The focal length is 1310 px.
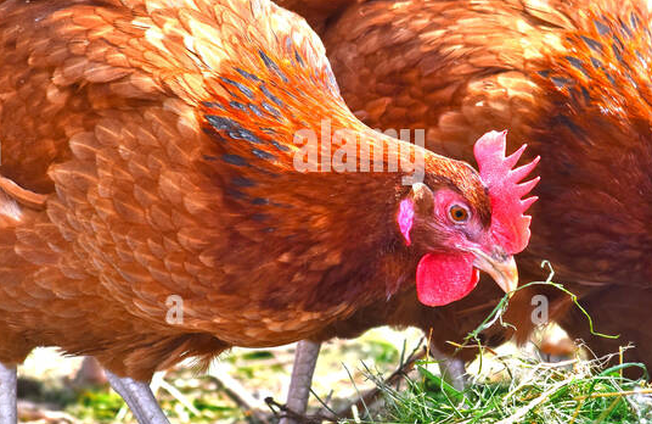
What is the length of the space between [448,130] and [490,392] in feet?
2.08

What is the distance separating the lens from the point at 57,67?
285cm

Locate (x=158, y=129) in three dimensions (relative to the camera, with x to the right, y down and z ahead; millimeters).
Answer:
(-354, -174, 2783)

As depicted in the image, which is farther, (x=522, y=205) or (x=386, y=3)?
(x=386, y=3)

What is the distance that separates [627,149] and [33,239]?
4.57 feet

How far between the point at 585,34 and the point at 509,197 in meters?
0.72

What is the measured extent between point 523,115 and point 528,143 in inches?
2.7

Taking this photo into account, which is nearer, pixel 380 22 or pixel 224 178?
pixel 224 178

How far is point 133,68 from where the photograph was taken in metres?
2.81

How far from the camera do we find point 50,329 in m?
2.99

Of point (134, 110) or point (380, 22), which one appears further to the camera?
point (380, 22)

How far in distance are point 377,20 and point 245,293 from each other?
98cm

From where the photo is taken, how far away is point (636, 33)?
3297mm

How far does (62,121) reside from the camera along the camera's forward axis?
2.84 m

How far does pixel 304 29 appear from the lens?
3.20 metres

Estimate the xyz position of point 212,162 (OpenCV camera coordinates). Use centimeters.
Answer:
(-24, -10, 276)

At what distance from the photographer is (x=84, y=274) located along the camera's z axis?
2.86 m

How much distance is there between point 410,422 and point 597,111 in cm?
87

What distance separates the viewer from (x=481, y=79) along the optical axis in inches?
124

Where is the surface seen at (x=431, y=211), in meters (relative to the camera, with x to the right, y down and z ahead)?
(0.22, 0.00, 2.72)

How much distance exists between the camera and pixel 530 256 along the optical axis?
320 centimetres
